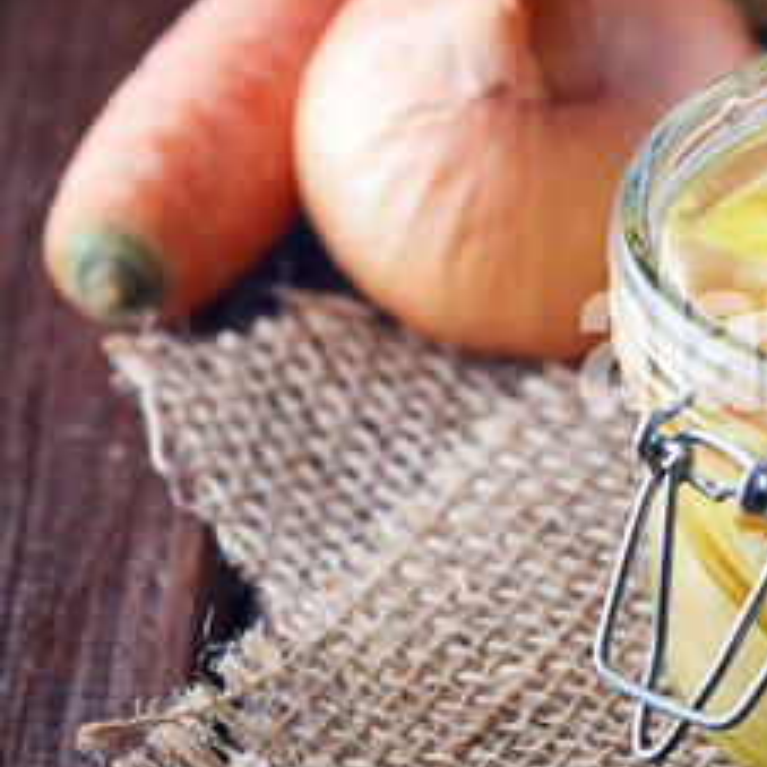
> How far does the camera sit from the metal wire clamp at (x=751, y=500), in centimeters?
That's 37.2 centimeters.
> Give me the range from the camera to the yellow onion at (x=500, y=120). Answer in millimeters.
Around 527 millimeters.
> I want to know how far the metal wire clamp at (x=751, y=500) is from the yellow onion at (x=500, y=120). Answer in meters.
The distance is about 0.172 meters.
